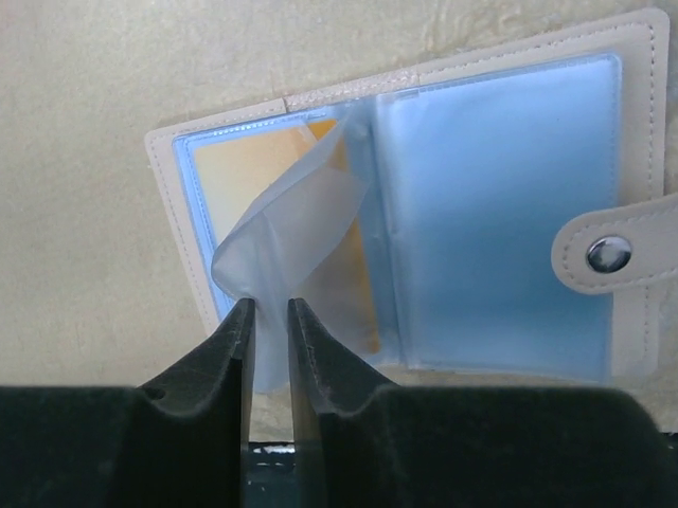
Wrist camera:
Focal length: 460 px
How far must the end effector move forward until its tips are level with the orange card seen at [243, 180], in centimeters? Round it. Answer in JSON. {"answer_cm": 5}
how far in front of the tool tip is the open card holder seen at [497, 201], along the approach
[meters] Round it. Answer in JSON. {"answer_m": 0.02}
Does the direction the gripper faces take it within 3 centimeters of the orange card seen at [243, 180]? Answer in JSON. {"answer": true}
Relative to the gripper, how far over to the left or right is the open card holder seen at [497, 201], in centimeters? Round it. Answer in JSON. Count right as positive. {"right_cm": 7}
